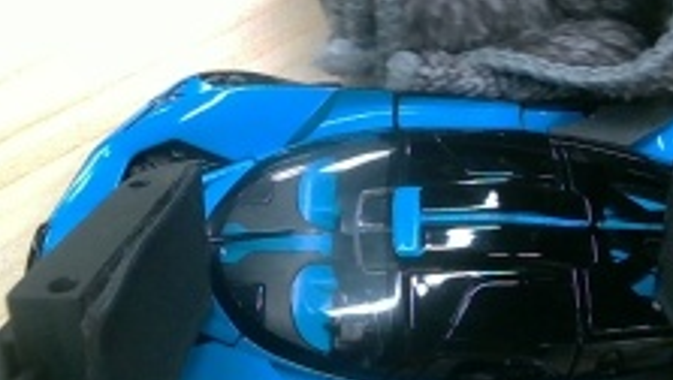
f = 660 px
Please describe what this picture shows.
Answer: The picture shows a glossy blue and black toy car on a light wooden surface, with a fuzzy grey fabric item behind it and a dark gripper finger in the foreground.
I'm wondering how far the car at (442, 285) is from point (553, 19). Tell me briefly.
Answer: About 7.0cm, straight-line.
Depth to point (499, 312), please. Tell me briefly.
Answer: About 8.6cm from the camera.
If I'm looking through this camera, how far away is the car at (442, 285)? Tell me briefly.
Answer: About 8.7cm from the camera.
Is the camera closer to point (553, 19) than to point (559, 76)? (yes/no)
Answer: No.
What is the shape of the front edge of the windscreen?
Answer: Curved and rounded
